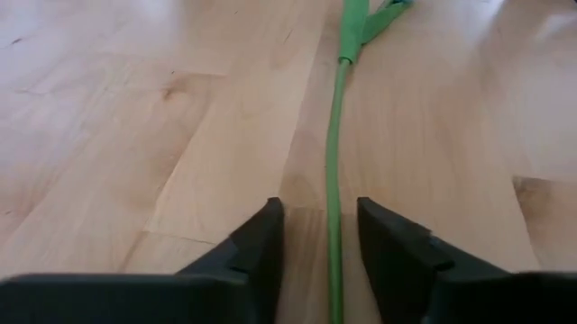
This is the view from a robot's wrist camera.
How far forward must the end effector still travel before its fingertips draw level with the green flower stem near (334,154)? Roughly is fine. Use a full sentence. The fingertips would draw level with the green flower stem near (334,154) after a forward move of 2 cm.
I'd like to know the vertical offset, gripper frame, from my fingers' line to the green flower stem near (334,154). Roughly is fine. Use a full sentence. Aligning the fingers with the green flower stem near (334,154), as seen in the wrist camera, takes a vertical move of 2 cm up.
